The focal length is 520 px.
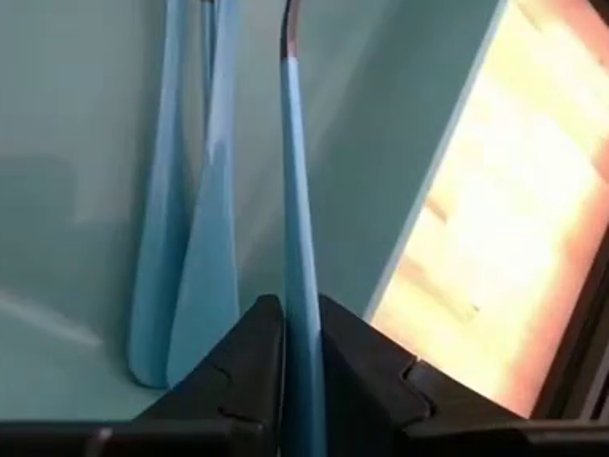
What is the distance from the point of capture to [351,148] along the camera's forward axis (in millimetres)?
179

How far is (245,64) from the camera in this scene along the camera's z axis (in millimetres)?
167

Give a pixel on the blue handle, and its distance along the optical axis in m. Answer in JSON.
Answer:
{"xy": [298, 310], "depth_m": 0.091}

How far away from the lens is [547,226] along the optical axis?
0.800ft

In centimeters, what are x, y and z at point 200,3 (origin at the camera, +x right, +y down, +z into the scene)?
(-3.2, -7.0, 15.6)

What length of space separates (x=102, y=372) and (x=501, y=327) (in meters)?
0.166

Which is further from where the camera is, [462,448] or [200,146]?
[200,146]

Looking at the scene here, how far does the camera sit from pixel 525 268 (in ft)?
0.778

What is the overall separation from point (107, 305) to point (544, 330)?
0.631 feet

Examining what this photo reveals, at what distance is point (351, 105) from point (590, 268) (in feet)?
0.498

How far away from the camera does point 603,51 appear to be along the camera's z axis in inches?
10.15

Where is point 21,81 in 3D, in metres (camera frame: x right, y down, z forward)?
(-0.078, -0.041, 0.134)

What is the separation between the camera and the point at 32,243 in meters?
0.136

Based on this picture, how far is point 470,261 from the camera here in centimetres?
22.0

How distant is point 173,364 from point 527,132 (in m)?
0.180

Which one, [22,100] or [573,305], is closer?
[22,100]

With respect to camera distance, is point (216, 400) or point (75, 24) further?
point (75, 24)

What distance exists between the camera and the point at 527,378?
0.776 feet
